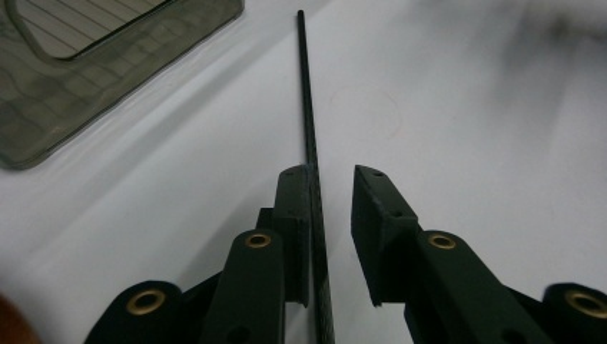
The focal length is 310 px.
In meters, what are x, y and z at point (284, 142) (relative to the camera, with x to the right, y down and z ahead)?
(-0.009, -0.014, 0.150)

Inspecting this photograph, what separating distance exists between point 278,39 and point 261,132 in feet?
0.232

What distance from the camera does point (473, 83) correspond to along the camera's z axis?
19.2 centimetres

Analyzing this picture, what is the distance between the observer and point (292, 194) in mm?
80

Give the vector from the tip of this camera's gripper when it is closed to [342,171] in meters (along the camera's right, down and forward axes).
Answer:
(0.009, -0.008, 0.033)

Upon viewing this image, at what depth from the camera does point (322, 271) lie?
0.118 m

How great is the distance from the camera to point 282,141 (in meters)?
0.150

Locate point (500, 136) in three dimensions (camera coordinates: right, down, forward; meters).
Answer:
(0.110, -0.020, 0.173)

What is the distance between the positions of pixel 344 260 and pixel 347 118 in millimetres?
76

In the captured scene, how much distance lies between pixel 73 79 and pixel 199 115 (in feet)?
0.166

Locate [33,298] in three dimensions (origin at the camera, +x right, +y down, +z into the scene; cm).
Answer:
(-9.1, 4.3, 10.4)

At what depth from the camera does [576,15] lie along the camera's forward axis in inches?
9.90

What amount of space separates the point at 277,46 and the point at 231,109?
55 mm

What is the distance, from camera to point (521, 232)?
143 millimetres

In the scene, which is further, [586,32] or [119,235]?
[586,32]

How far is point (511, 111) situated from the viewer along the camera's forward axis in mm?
185

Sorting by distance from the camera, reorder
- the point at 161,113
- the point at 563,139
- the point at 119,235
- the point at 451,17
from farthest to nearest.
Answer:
1. the point at 451,17
2. the point at 563,139
3. the point at 161,113
4. the point at 119,235

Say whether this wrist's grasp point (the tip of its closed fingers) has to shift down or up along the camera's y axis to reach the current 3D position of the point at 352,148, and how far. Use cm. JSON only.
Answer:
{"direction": "up", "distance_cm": 1.9}

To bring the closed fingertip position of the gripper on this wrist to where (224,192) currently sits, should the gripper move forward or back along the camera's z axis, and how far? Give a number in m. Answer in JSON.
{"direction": "forward", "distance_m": 0.019}

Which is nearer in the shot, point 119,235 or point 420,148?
point 119,235

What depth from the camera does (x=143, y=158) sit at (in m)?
0.135

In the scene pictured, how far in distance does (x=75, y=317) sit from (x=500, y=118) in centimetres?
22.1

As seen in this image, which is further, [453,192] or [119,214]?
[453,192]

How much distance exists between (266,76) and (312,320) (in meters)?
0.123

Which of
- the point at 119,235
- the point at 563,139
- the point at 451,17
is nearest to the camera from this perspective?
the point at 119,235

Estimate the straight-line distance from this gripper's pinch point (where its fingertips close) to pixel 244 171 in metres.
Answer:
0.045

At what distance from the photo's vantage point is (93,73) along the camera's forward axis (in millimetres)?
125
